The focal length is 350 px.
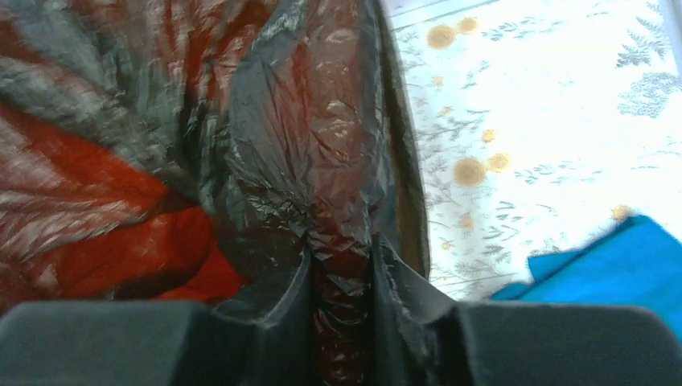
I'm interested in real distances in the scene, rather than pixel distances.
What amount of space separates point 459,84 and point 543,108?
0.112m

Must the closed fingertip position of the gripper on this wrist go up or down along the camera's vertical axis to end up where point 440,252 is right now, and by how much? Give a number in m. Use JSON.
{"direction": "down", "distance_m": 0.060}

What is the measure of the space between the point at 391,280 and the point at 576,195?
1.394ft

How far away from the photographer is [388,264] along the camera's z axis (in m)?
0.102

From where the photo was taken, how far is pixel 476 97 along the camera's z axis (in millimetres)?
475

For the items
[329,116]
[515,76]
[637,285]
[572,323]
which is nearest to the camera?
[572,323]

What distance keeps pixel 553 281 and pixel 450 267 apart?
0.383 feet

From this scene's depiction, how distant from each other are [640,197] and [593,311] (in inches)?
19.09

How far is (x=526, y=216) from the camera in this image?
434 mm

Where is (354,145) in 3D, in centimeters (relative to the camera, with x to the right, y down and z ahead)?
(0.4, -1.7, 12.7)

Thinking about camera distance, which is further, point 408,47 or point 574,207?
point 408,47

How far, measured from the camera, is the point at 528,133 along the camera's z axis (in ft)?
1.468

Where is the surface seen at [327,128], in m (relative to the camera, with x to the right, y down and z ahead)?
(-0.006, -0.024, 0.129)

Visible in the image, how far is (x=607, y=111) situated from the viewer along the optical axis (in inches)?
16.66

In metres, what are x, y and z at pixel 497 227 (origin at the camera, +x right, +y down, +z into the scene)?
(0.195, 0.045, 0.443)

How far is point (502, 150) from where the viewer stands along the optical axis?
1.491 feet

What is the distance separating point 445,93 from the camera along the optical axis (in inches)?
19.26

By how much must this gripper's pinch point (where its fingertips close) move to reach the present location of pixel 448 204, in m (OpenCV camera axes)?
(0.140, -0.002, 0.317)

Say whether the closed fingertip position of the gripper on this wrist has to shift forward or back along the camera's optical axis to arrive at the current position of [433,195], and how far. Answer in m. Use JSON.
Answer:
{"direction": "forward", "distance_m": 0.324}

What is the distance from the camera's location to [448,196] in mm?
467

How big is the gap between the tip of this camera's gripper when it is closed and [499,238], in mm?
354

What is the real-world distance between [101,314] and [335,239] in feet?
0.287

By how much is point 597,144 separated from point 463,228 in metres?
0.189

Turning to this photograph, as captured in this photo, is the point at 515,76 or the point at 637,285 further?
the point at 515,76

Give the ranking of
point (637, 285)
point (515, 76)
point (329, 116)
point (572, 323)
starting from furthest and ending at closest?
1. point (515, 76)
2. point (637, 285)
3. point (329, 116)
4. point (572, 323)

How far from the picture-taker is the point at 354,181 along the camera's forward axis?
0.123 metres
